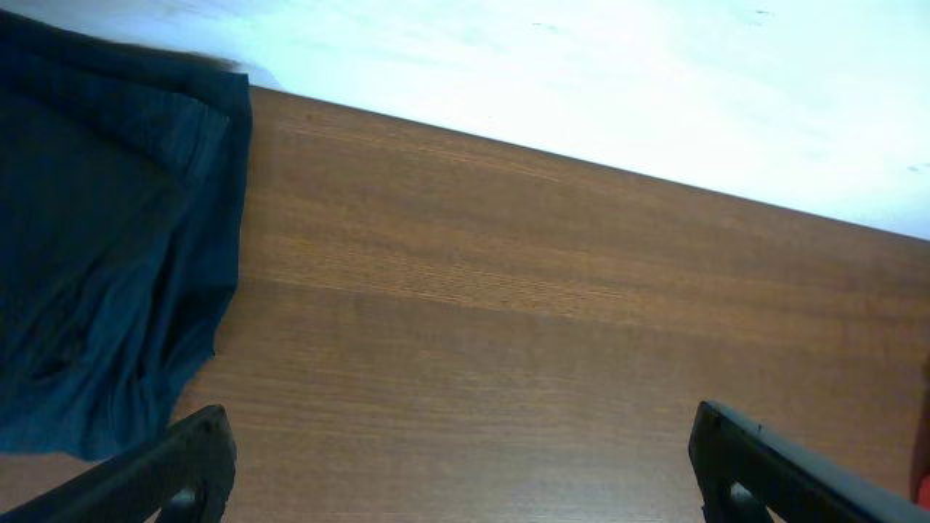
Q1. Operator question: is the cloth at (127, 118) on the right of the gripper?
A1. No.

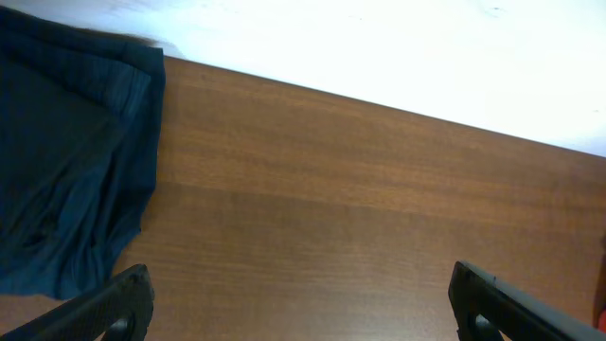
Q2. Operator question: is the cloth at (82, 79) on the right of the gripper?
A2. No.

